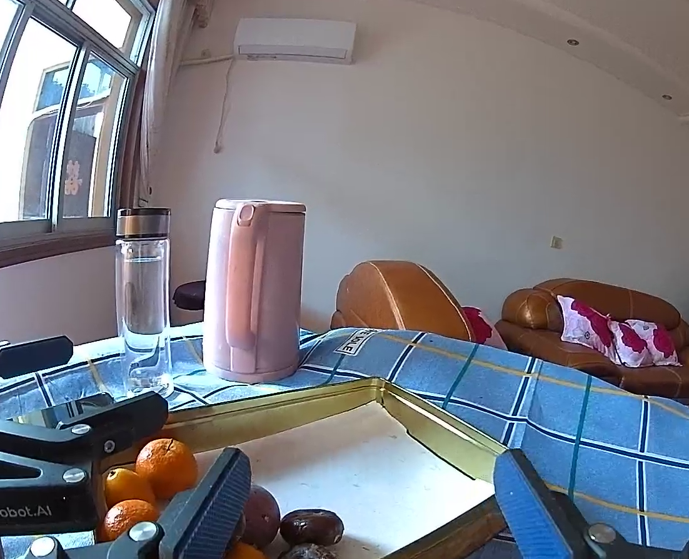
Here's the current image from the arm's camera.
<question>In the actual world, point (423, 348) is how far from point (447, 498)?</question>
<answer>Approx. 24 cm</answer>
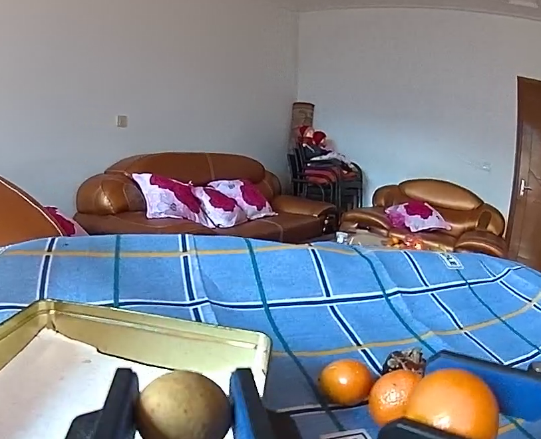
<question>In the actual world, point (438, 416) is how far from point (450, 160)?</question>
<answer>Approx. 439 cm</answer>
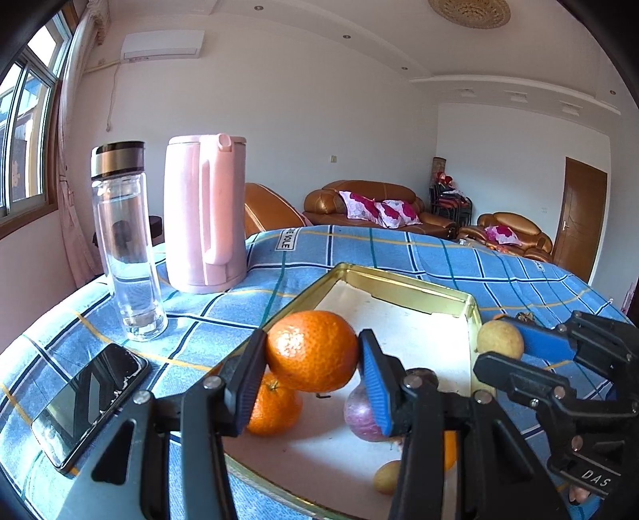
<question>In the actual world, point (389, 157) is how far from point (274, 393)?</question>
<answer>Approx. 379 cm</answer>
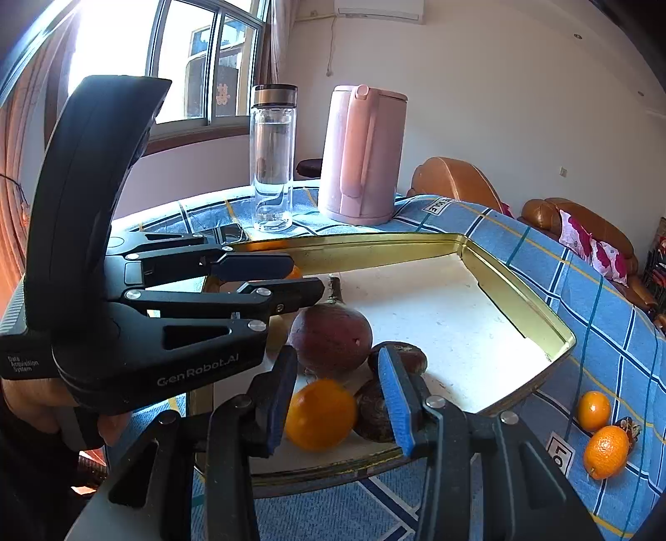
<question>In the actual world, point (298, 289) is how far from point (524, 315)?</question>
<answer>Approx. 22 cm</answer>
